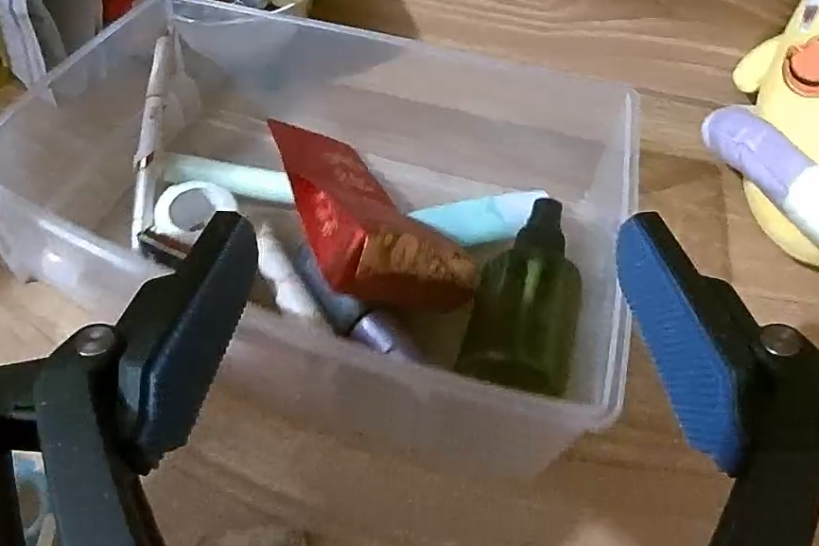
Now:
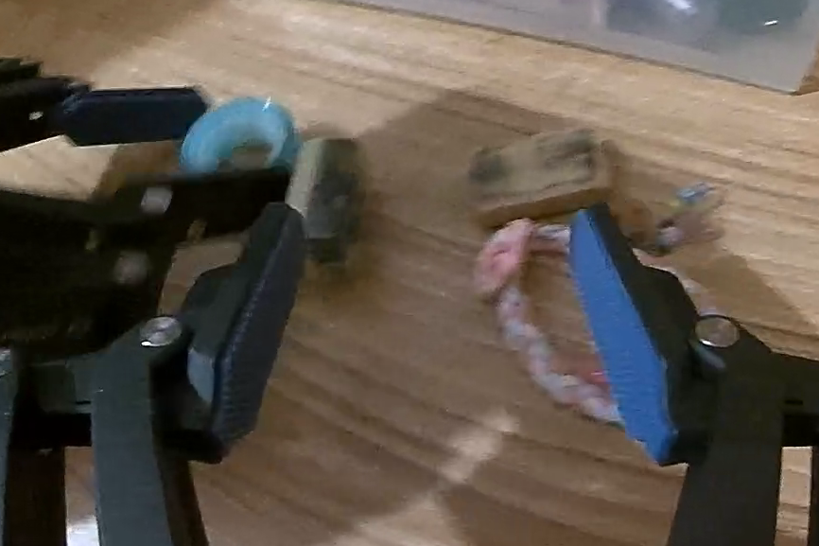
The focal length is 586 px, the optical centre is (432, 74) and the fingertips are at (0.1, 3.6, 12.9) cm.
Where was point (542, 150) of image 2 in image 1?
out of view
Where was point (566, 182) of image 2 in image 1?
out of view
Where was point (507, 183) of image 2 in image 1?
out of view
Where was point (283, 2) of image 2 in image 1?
[58, 303]
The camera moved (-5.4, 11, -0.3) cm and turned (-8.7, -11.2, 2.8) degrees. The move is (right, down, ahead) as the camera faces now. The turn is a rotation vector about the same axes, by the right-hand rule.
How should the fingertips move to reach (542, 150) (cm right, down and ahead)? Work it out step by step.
Match in image 1: out of view, so can't triangulate
Depth by eye ≈ 17.0 cm
Right of the camera = (x − centre x) × depth / focal length = (542 − 432) × 17.0 / 586 = 3.2 cm
Down from the camera = (y − centre y) × depth / focal length = (150 − 74) × 17.0 / 586 = 2.2 cm
Offset = (right, down, depth) − fingertips = (3.2, 2.2, 17.0) − (0.1, 3.6, 12.9) = (3.1, -1.4, 4.1) cm
Is that point where the fingertips would close? no
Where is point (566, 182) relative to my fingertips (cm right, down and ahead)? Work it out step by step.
Match in image 1: out of view, so can't triangulate
Depth by eye ≈ 16.1 cm
Right of the camera ≈ 3.8 cm
Down from the camera ≈ 3.1 cm
Offset = (right, down, depth) − fingertips = (3.8, 3.1, 16.1) − (0.1, 3.6, 12.9) = (3.7, -0.5, 3.2) cm
Is that point where the fingertips would close? no
